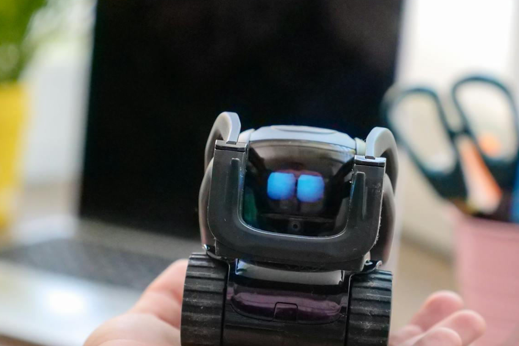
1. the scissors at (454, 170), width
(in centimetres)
9.0 centimetres
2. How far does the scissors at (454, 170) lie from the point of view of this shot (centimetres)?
80.7 centimetres
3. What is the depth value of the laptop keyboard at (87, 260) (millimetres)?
970 millimetres
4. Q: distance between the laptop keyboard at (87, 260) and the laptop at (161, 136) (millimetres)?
106 millimetres
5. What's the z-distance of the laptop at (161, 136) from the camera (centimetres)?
100.2 centimetres
